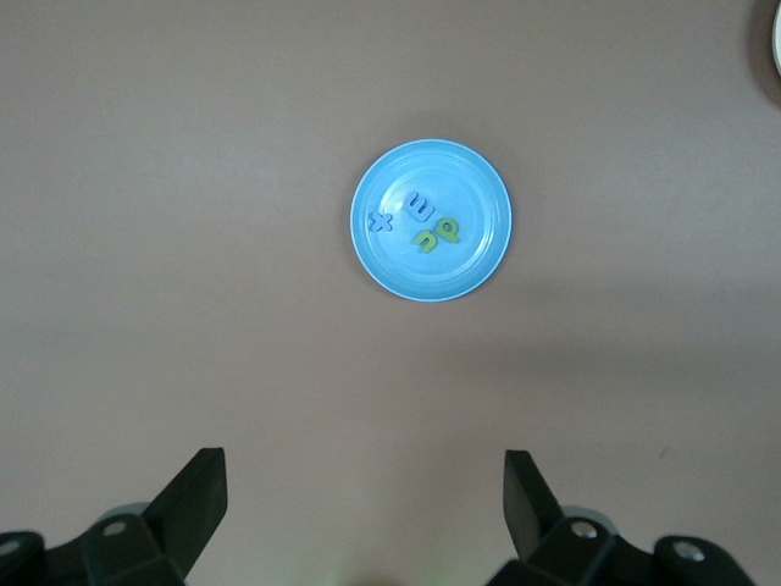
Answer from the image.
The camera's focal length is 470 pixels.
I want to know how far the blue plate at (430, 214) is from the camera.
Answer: 60.2 centimeters.
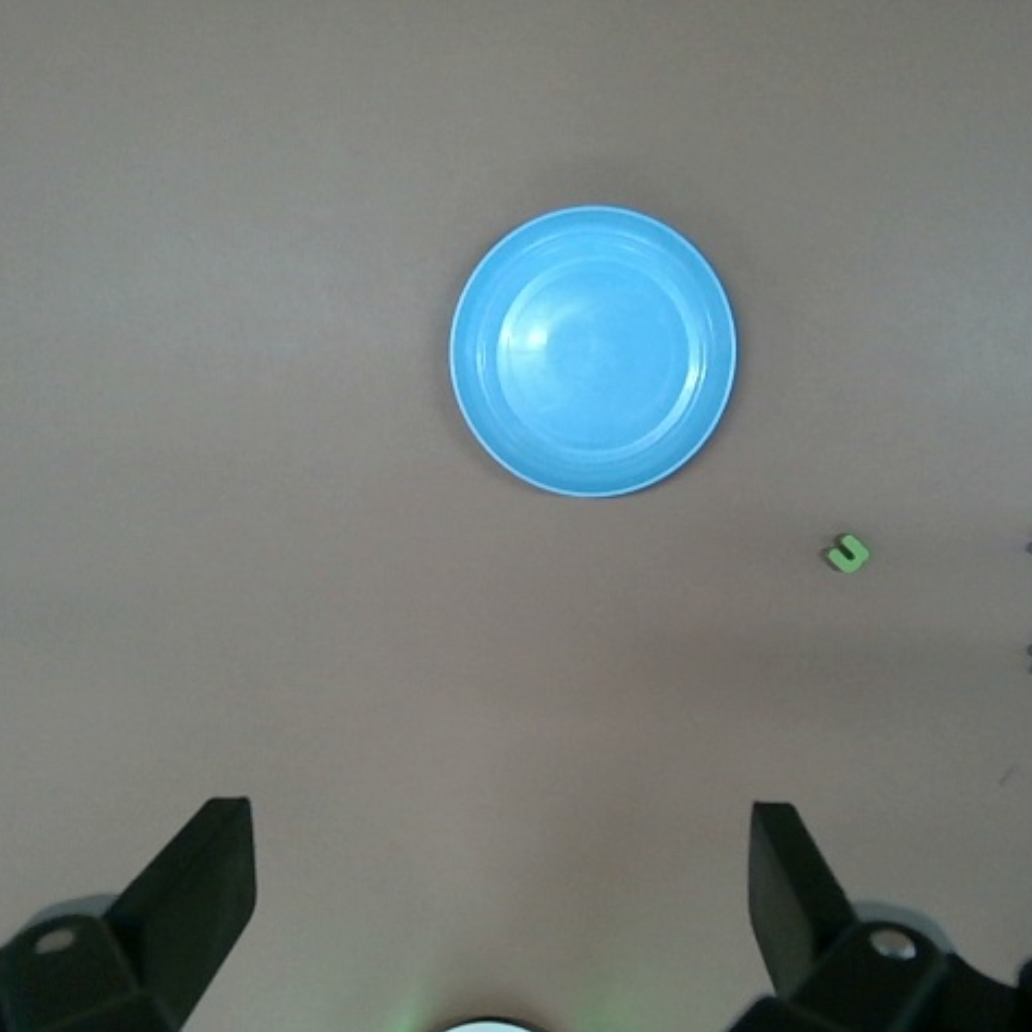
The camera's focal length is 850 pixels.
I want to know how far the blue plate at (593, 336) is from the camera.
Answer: 60.3 centimeters.
